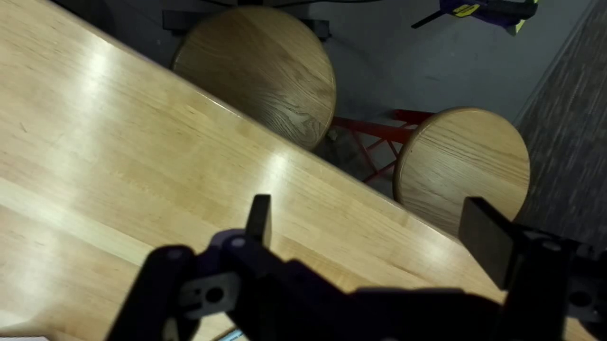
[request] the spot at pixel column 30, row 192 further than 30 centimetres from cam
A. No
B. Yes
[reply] B
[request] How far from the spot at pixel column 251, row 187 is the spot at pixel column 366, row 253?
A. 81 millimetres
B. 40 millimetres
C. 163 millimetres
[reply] C
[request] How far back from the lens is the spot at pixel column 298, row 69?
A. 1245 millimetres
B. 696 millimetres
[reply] B
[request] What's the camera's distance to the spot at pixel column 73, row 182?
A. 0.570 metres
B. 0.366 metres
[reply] B
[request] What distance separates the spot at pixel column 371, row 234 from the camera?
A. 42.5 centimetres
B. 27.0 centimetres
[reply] A
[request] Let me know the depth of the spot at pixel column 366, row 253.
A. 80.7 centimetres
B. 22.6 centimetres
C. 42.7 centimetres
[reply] C
